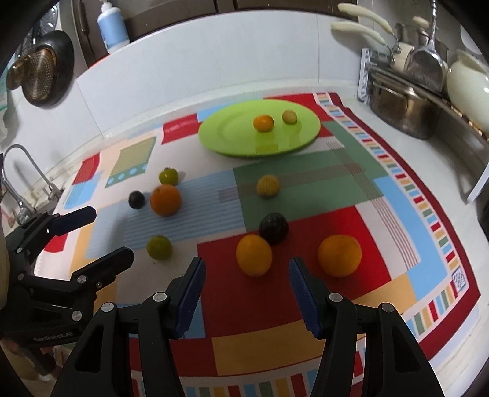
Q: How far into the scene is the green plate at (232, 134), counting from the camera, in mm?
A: 318mm or so.
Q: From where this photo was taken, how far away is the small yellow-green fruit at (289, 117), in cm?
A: Roughly 30.5cm from the viewpoint.
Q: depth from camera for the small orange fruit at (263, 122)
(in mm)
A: Estimated at 291mm.
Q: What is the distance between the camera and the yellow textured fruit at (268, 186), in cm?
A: Roughly 21.0cm.
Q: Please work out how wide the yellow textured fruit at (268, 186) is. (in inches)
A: 1.1in
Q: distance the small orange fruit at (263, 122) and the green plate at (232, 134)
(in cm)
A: 6.2cm or so.
